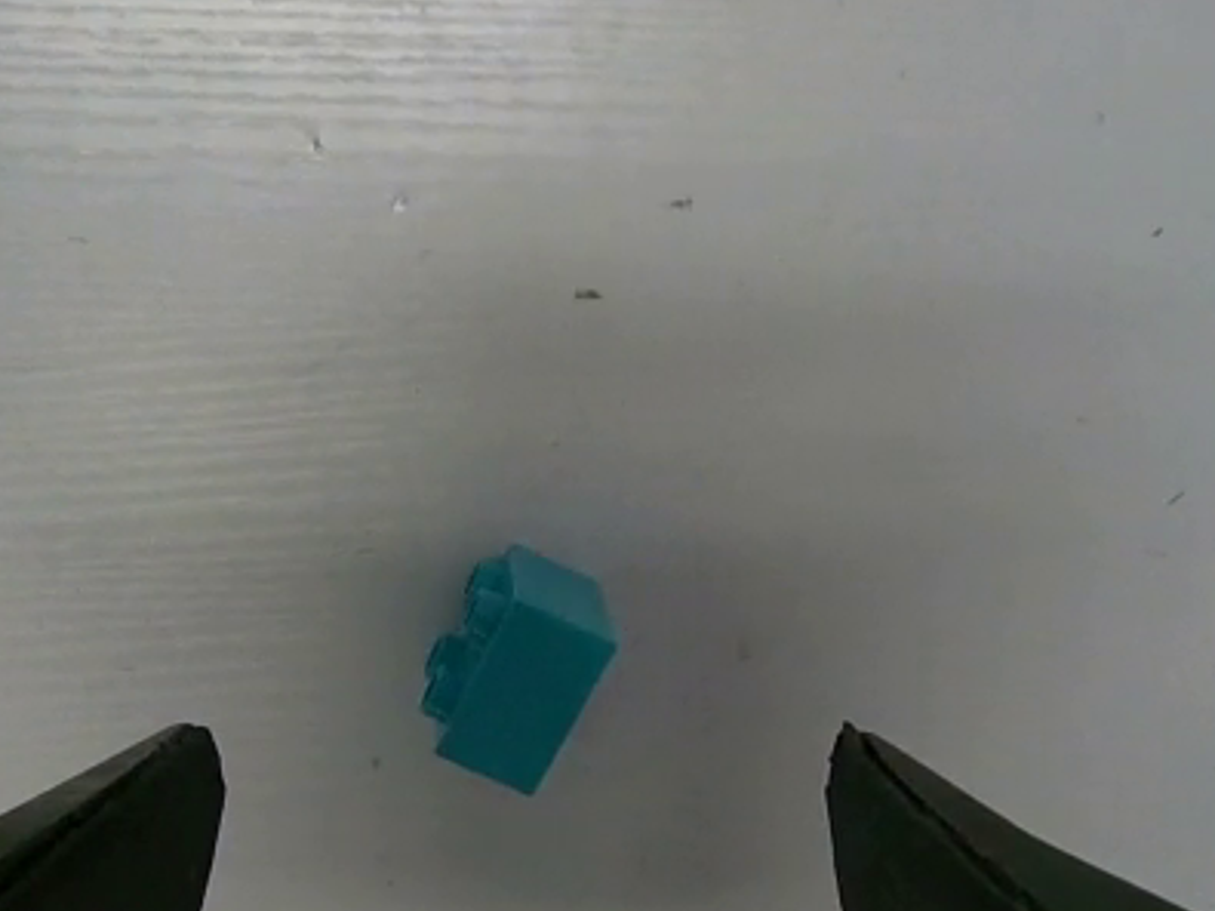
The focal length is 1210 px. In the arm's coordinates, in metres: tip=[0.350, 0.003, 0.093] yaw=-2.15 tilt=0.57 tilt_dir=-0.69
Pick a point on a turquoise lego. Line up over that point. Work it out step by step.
Turquoise lego: pixel (515, 675)
Going straight down, the gripper lands at: (514, 625)
Offset right in the picture: about 0.000 m
Offset up in the picture: about -0.009 m
Picture right, in the arm's axes = (cos(yaw), sin(yaw)) = (cos(-2.15), sin(-2.15)) = (-0.547, -0.837)
Picture up, in the arm's axes = (-sin(yaw), cos(yaw)) = (0.837, -0.547)
Move = offset right * picture right + offset up * picture up = 0.000 * (-0.547, -0.837) + (-0.009) * (0.837, -0.547) = (-0.008, 0.005) m
Target = tip + move = (0.350, 0.003) + (-0.008, 0.005) = (0.342, 0.008) m
Length of the move = sqrt((-0.008)^2 + 0.005^2) = 0.009 m
Already lined up (within 0.02 m)? 0.009 < 0.02, so yes
